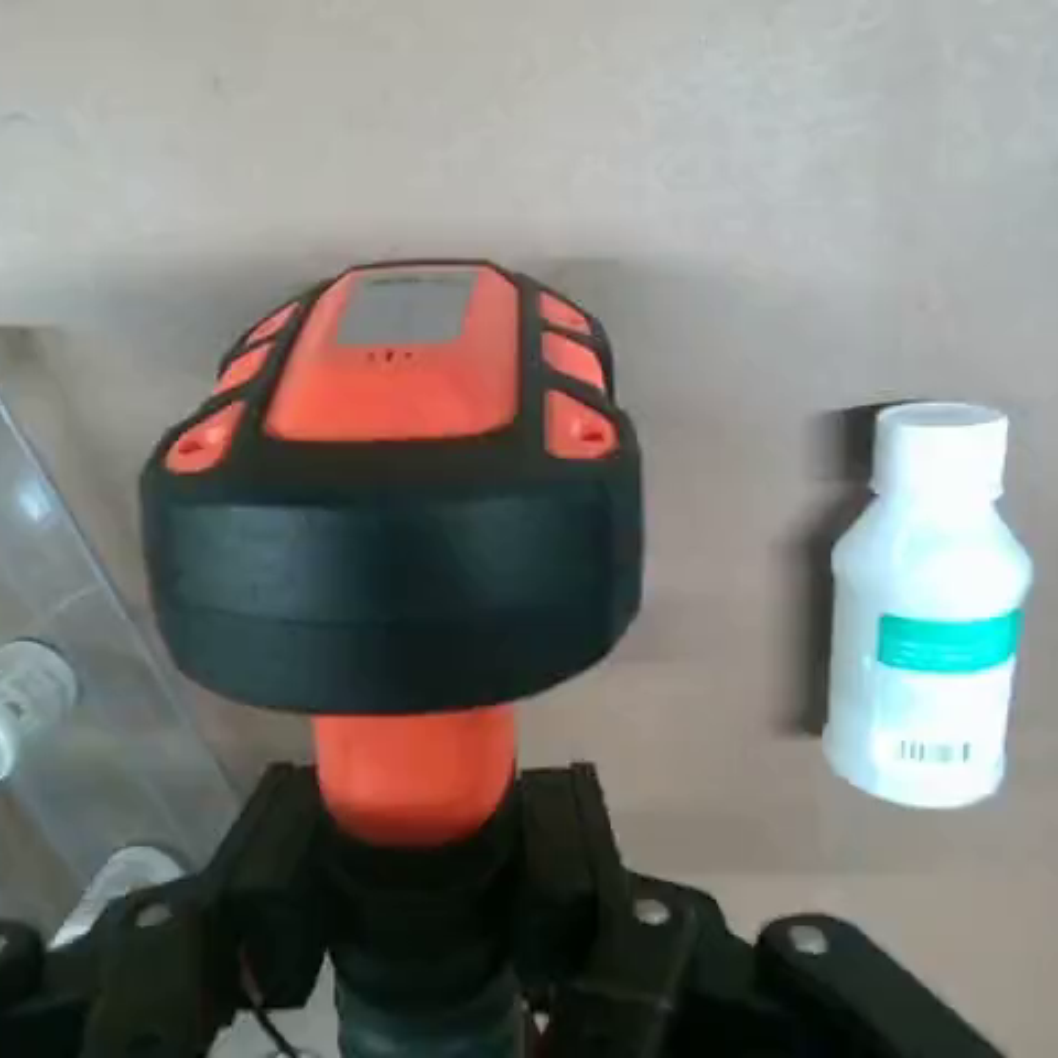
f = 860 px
Distance of the barcode scanner from the lens?
That's 0.081 meters.

Between the white bottle at (929, 600) and the barcode scanner at (395, 499), how far is it?
About 0.168 meters apart.

Roughly how long would you say the white bottle is?
I'd say 0.102 meters.

Range to the white bottle?
It's about 0.202 meters away.

